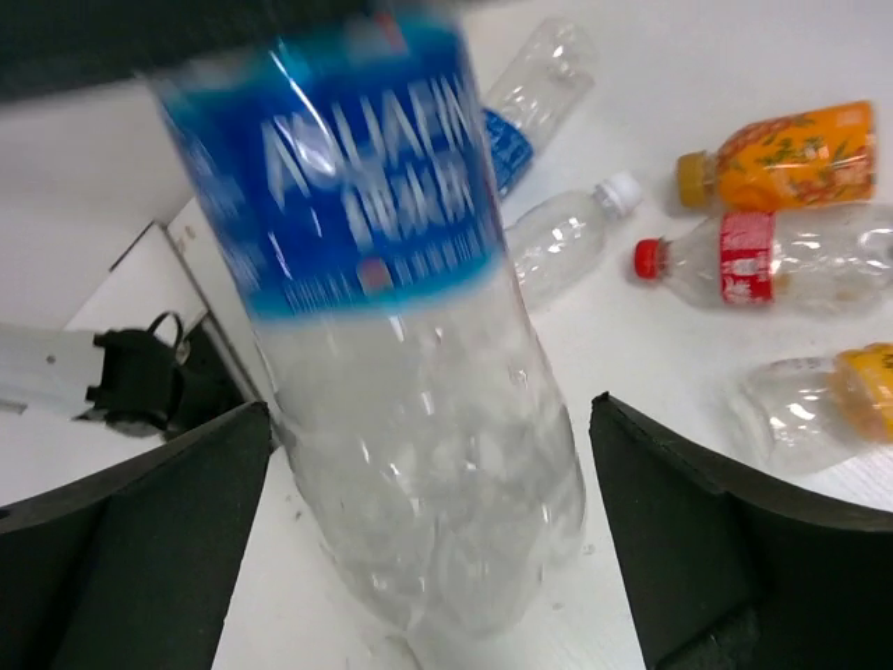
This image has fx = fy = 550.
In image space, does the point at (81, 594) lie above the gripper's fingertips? No.
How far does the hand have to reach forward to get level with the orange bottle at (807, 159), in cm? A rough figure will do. Estimated 22 cm.
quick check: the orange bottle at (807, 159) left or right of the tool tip Right, I think.
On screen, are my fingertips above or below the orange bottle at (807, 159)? The fingertips appear below the orange bottle at (807, 159) in the photo.
